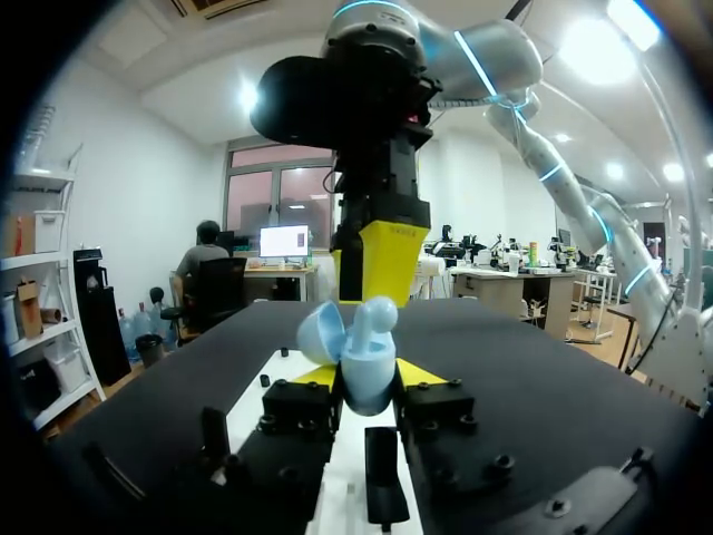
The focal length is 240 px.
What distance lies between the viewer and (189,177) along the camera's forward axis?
2111 mm

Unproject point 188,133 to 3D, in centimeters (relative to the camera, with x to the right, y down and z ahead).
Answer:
(-221.3, -173.1, 188.3)

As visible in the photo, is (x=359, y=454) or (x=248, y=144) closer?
(x=359, y=454)

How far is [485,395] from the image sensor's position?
8.24 inches

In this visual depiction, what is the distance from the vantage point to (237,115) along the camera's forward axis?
1918mm

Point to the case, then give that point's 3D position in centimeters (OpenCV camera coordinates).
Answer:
(368, 380), at (0.1, 4.6, 9.2)

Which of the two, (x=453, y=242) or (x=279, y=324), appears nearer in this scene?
(x=279, y=324)

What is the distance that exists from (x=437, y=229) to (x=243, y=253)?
2.455m

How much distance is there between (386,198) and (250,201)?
337.2cm

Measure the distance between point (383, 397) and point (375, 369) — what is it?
1.9 centimetres

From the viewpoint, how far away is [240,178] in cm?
285.4

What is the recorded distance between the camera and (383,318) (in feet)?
0.293

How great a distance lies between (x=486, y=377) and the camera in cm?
24.6

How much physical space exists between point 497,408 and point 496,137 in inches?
138.86

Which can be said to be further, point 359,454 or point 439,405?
point 359,454

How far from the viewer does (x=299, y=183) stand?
9.493 ft

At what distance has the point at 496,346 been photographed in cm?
33.2

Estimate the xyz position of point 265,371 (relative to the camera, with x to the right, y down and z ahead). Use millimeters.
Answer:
(-127, 124, 256)
